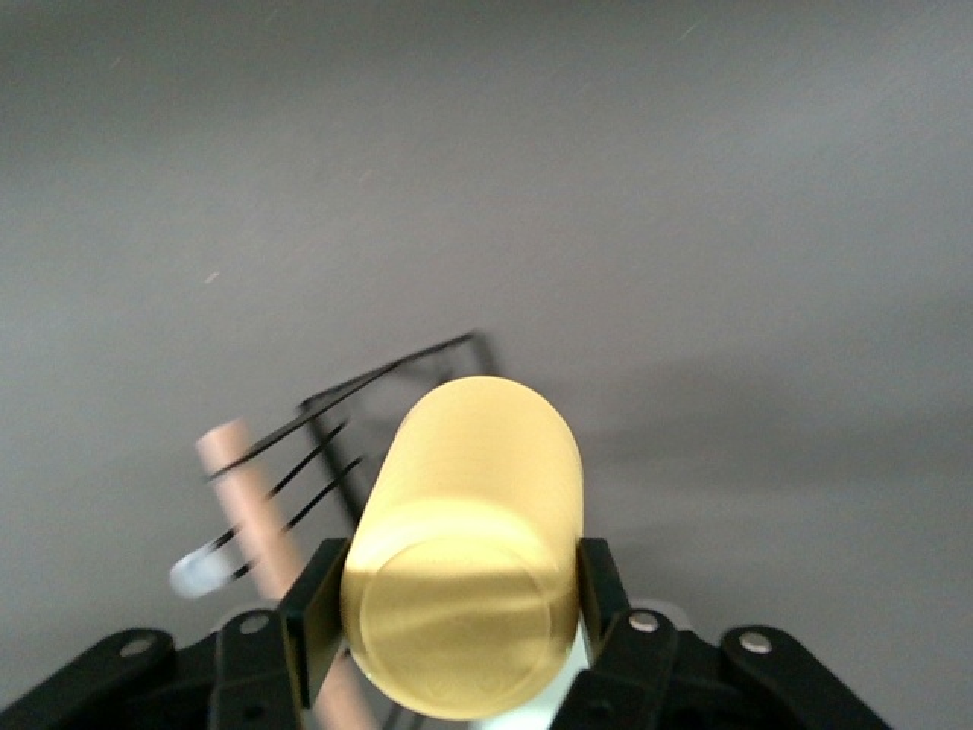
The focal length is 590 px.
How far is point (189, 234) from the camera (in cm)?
38.3
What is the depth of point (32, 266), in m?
0.405
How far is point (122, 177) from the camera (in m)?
0.382
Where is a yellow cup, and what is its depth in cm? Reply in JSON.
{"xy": [461, 577], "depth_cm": 12.7}
